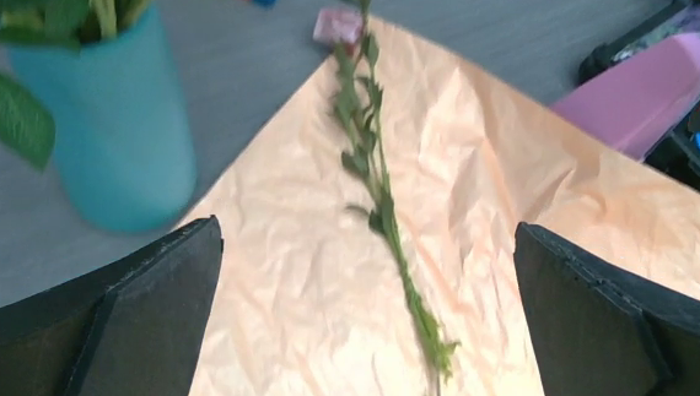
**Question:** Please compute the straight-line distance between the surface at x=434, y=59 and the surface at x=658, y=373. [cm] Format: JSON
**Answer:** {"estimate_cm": 48.8}

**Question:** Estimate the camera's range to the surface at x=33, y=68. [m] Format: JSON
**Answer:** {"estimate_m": 0.252}

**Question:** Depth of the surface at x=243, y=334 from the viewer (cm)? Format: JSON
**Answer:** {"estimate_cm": 41.5}

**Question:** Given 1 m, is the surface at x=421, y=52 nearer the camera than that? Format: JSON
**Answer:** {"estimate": true}

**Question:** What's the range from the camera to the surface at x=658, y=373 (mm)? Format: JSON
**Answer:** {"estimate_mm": 73}

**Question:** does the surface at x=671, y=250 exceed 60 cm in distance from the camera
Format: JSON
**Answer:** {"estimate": false}

